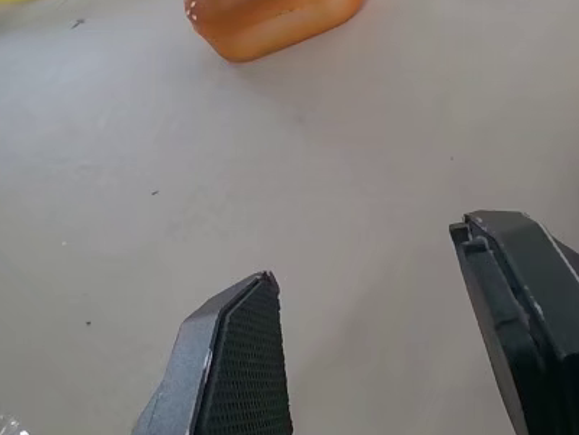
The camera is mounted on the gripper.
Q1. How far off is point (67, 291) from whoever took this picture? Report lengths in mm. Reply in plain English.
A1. The z-distance from the camera to point (67, 291) is 204 millimeters.

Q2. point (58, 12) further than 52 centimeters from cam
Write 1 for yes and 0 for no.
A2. 0

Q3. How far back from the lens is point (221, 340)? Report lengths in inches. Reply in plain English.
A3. Measured from the camera, point (221, 340) is 3.0 inches away.

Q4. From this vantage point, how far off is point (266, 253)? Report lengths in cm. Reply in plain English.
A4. In camera coordinates, point (266, 253) has a depth of 18.2 centimeters.

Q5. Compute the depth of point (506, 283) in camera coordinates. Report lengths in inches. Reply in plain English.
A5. In camera coordinates, point (506, 283) has a depth of 2.8 inches.

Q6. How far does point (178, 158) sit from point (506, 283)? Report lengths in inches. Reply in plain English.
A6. The Euclidean distance from point (506, 283) to point (178, 158) measures 6.8 inches.

